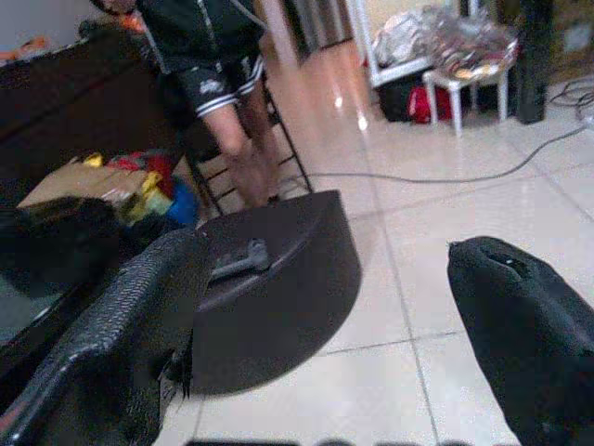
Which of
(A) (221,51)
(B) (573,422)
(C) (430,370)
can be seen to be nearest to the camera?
(B) (573,422)

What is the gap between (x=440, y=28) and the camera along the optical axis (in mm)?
1497

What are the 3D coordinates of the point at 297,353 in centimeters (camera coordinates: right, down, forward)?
(-0.8, 34.0, 98.1)

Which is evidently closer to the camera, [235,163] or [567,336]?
[567,336]

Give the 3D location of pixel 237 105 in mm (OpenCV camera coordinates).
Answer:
(-208, -382, 1246)

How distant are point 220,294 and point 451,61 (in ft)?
4.097

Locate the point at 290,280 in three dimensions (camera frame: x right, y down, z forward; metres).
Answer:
(-0.022, 0.136, 0.886)

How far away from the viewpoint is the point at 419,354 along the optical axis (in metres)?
0.927

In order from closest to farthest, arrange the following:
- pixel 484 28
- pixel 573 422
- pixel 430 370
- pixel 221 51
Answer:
pixel 573 422 → pixel 430 370 → pixel 221 51 → pixel 484 28

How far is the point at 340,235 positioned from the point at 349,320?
0.253 m

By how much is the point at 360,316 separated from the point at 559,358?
103.9 centimetres

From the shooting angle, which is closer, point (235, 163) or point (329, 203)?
point (329, 203)

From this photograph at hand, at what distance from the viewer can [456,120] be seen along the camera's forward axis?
1.576 meters

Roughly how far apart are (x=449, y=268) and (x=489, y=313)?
2.1cm

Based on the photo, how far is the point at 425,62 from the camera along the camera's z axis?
1.703m

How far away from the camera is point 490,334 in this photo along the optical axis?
83mm

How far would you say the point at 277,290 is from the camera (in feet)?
2.861

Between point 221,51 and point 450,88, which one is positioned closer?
point 221,51

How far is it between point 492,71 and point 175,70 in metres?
1.128

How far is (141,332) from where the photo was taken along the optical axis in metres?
0.064

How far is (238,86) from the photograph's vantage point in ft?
3.957

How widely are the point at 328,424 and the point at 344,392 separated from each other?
8.1 centimetres

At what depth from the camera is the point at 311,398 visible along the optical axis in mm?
928
